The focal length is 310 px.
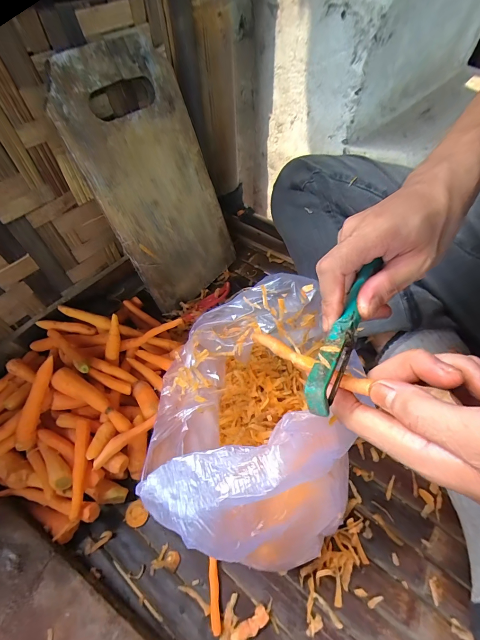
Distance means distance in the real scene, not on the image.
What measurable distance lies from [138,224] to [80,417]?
221 mm

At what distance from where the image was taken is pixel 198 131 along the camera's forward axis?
0.464 m

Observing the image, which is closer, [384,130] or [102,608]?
[102,608]

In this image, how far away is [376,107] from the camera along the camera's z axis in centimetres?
83.0

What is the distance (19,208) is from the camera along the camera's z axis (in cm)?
31.4

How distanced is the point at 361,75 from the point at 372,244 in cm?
72.9

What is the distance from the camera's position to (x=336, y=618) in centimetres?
25.2

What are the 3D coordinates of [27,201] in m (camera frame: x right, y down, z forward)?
(-0.218, -0.121, 0.316)

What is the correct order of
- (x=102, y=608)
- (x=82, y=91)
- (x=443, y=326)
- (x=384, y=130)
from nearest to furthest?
(x=102, y=608) → (x=82, y=91) → (x=443, y=326) → (x=384, y=130)

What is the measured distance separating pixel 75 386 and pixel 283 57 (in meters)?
0.908

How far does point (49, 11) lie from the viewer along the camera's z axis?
265 mm

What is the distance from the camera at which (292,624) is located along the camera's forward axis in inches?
9.89

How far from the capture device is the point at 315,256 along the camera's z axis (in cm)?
40.2

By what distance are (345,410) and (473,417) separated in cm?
6.3

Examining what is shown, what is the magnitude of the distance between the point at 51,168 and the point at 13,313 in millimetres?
171

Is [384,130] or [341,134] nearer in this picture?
[341,134]

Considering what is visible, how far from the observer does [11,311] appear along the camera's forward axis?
359mm

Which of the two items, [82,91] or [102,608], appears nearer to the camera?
[102,608]

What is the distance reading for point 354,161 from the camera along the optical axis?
413 mm

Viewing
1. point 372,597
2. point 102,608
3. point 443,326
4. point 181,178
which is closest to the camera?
point 102,608

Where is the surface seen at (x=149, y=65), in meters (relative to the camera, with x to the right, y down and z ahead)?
(-0.097, -0.275, 0.334)

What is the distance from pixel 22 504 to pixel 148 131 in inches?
15.85

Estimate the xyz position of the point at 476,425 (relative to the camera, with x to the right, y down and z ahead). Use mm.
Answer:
(101, 45, 132)
